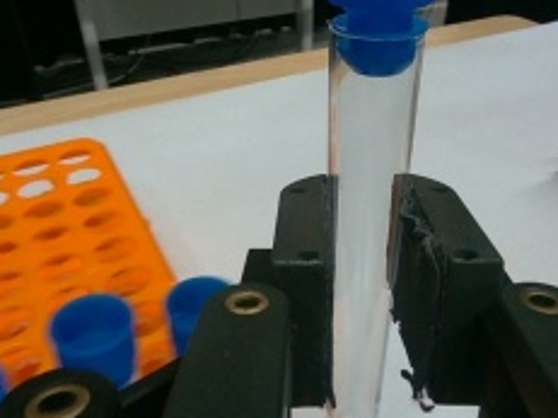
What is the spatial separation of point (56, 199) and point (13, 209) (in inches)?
0.76

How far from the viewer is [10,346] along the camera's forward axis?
7.50 inches

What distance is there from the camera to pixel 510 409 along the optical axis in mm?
70

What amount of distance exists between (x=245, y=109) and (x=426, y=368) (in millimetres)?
383

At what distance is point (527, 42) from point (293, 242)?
0.607 m

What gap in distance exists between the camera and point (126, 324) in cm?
10.4

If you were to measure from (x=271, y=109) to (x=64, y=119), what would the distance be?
0.600ft

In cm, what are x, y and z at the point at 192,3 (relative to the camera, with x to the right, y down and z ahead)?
(-28.9, -69.0, 176.6)

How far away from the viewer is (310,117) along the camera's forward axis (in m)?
0.434

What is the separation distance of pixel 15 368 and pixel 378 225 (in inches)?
6.11

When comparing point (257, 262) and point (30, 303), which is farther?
point (30, 303)

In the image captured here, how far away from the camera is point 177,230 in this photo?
0.316 m

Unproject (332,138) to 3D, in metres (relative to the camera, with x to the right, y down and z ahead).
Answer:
(0.008, -0.010, 0.077)

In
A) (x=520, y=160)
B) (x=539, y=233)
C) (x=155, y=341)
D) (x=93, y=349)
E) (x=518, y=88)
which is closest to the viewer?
(x=93, y=349)

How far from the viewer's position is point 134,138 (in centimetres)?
40.5

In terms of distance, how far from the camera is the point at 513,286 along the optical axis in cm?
7.3

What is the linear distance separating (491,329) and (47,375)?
58 mm

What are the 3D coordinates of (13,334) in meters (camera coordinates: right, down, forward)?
(-0.097, 0.046, 0.198)

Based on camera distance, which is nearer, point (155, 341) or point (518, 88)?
point (155, 341)

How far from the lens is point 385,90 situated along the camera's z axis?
6.9 cm

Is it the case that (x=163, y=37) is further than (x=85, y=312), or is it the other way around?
(x=163, y=37)

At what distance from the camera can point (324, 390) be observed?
0.285 ft

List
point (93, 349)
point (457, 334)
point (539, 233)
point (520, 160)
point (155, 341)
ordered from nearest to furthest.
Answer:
point (457, 334) → point (93, 349) → point (155, 341) → point (539, 233) → point (520, 160)
